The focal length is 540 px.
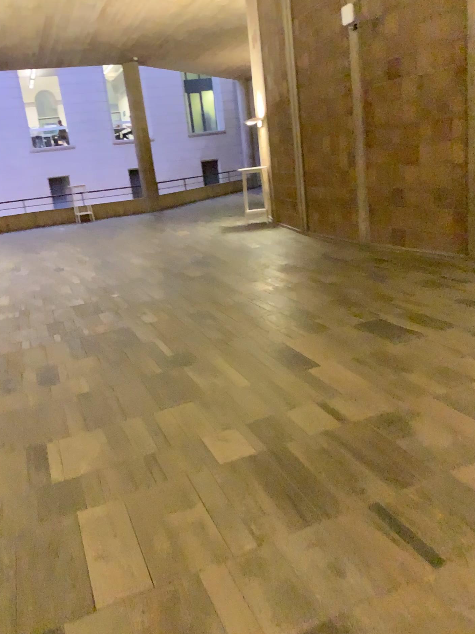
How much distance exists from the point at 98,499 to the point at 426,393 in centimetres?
187

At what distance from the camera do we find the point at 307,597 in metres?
1.78

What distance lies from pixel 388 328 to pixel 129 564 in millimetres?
2873

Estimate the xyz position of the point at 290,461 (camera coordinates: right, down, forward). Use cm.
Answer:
(25, 69, 257)

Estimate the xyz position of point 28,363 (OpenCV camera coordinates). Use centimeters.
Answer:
(-170, 38, 436)

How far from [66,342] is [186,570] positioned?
3.19 meters

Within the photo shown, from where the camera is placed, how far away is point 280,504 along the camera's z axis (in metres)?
2.27

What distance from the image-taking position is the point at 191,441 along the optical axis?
2.86 metres

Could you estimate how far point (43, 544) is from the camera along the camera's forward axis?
2198 mm

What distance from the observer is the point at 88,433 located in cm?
309

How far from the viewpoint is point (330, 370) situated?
3549 millimetres

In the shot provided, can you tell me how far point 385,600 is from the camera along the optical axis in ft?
5.68

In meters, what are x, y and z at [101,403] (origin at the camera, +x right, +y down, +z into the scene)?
(-0.88, 0.56, 3.47)

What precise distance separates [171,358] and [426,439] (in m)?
2.07

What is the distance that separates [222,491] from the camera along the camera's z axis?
239 centimetres

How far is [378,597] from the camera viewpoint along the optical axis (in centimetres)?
175

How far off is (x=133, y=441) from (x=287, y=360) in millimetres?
1308

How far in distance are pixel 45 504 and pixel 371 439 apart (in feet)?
5.18
